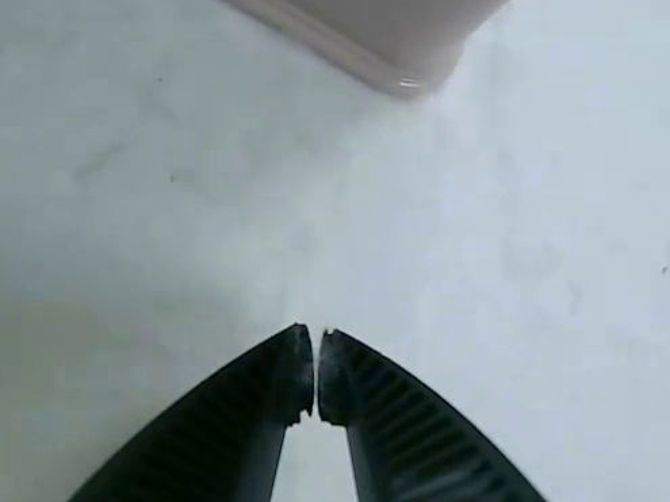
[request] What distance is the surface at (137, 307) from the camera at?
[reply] 149mm
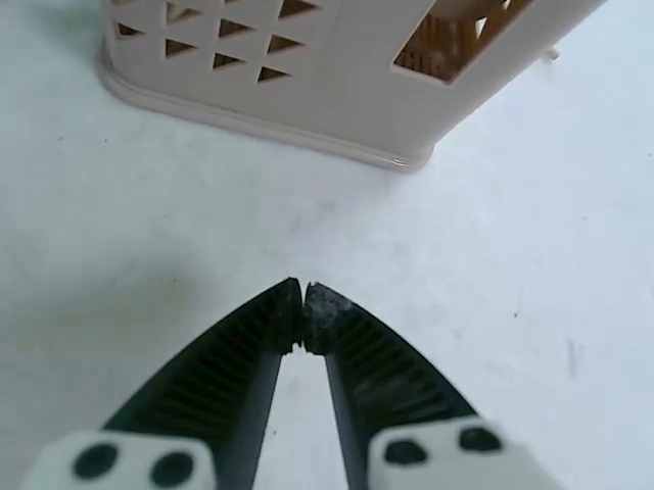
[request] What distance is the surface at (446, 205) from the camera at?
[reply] 224mm
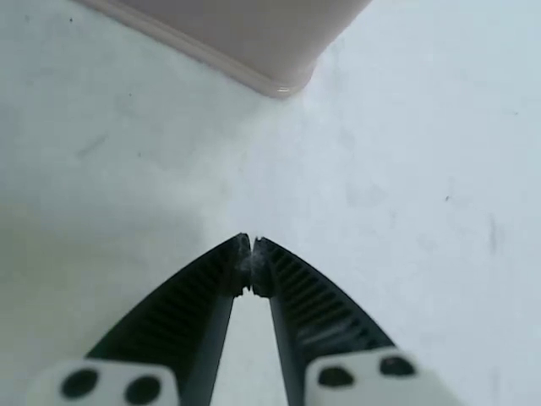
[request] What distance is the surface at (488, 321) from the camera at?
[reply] 193mm
